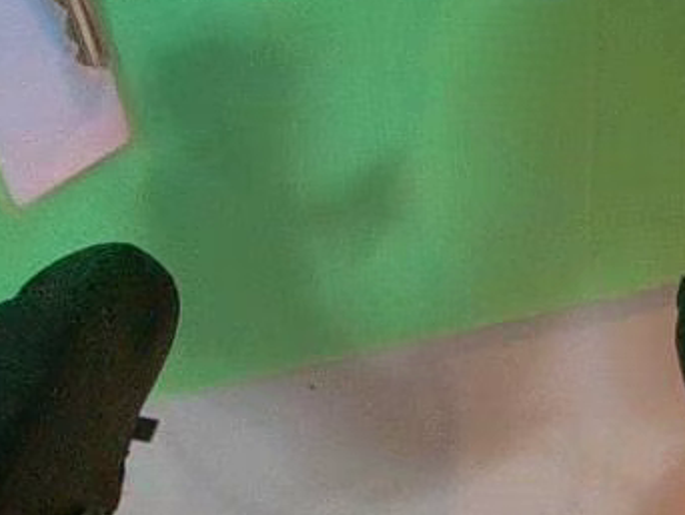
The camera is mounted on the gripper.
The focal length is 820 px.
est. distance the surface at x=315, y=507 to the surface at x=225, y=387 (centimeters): 12.6
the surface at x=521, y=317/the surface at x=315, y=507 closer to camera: surface at x=521, y=317
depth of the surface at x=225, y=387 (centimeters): 39.4
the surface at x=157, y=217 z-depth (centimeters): 32.1
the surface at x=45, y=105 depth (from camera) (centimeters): 24.9
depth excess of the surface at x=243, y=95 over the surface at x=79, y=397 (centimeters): 22.1
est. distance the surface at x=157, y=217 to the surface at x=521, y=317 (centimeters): 18.6
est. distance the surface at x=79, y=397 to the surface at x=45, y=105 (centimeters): 19.8
